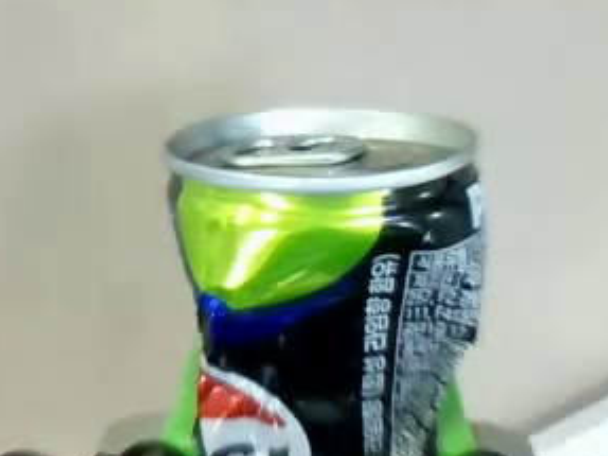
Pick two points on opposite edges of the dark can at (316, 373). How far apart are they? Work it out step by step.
Physical size ≈ 4.0 cm
Endpoints: (194, 380), (455, 367)
Apparent size = √((455 - 194)² + (380 - 367)²) = 261 px
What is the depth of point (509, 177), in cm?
28.2
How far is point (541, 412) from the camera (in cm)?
30.1
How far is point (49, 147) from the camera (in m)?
0.27
